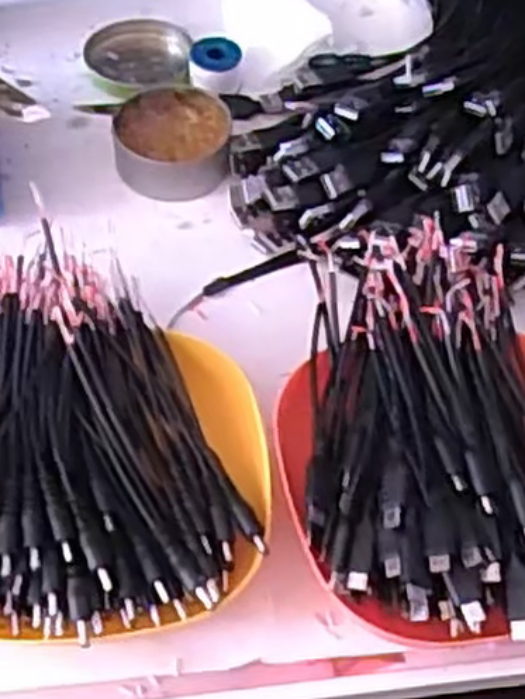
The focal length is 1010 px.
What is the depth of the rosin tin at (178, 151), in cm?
55.5
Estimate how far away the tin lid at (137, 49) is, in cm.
62.1
